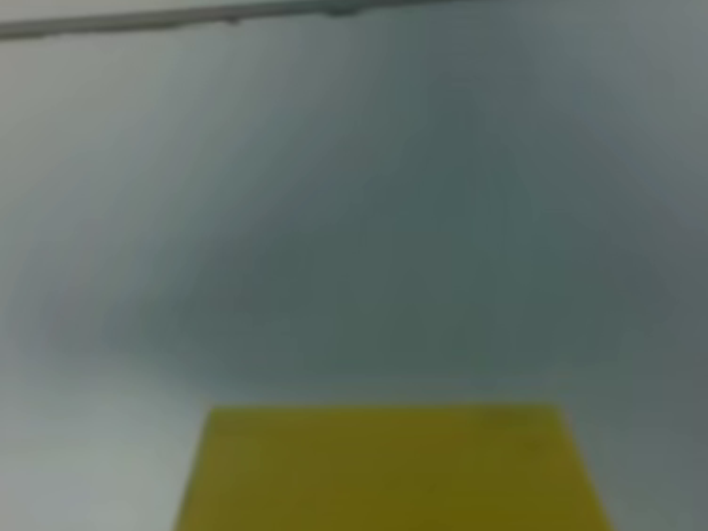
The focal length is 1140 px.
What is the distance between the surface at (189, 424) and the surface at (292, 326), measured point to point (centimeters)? roughly 2.6 centimeters
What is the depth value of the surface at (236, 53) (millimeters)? roughly 196 millimeters
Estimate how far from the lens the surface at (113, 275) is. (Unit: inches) roughly 7.8 inches
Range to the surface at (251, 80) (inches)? roughly 7.7 inches
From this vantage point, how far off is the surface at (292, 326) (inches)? roughly 7.9 inches
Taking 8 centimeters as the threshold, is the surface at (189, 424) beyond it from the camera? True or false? true
